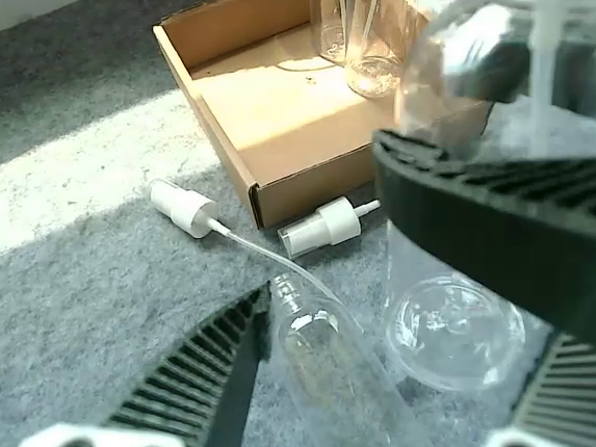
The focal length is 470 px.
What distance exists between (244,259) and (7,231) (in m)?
0.15

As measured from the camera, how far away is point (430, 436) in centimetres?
21.1

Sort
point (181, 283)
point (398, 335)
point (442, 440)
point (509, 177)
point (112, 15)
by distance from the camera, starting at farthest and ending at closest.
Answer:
point (112, 15) → point (181, 283) → point (398, 335) → point (442, 440) → point (509, 177)

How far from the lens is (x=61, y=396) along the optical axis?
22.8 centimetres

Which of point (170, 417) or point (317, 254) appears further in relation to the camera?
point (317, 254)

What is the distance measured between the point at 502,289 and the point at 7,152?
0.34m

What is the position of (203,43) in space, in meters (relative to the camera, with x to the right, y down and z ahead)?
(-0.065, -0.124, 0.324)

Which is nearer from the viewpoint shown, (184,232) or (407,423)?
(407,423)

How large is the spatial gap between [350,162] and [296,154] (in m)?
0.06

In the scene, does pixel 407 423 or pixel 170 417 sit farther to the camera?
pixel 407 423

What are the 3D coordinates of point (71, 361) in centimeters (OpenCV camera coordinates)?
(-11.6, 7.0, 23.7)

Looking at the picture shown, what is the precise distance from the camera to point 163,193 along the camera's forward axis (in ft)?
0.88

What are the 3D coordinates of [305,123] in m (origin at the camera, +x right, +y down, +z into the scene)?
(0.005, -0.065, 0.305)

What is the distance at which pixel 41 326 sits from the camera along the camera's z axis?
0.25 meters

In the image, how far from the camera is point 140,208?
28.1cm

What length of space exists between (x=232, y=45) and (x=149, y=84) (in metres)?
0.07

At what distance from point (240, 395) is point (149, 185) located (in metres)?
0.21

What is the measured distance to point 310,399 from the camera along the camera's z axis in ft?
0.73

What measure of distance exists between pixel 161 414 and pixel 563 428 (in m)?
0.07

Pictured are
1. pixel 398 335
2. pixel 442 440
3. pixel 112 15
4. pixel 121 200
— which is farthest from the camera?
pixel 112 15

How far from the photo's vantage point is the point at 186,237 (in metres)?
0.27

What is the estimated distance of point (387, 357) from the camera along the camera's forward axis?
22.9 cm

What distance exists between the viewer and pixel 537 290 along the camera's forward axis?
0.189ft
